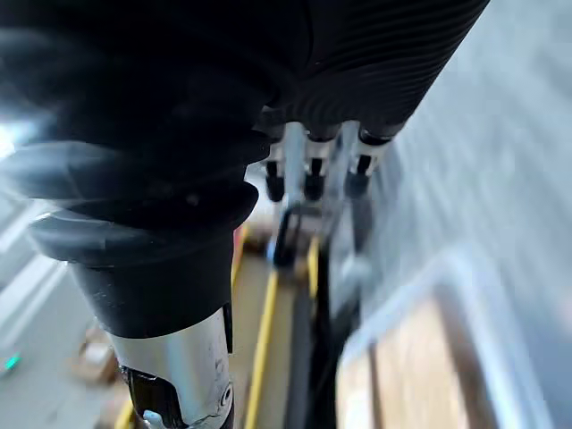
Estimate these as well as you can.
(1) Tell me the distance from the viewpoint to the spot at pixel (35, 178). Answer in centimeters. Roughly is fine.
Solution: That's 4 cm.
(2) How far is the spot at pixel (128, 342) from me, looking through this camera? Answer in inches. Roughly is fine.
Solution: It's roughly 3 in from the lens.
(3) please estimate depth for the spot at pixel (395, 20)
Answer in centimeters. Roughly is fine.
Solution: 5 cm from the camera.
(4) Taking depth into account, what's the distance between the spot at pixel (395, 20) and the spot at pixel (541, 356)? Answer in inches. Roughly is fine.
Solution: About 15 in, straight-line.
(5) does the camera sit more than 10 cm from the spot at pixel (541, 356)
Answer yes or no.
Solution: yes
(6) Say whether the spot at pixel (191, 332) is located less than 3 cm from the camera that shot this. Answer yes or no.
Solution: no
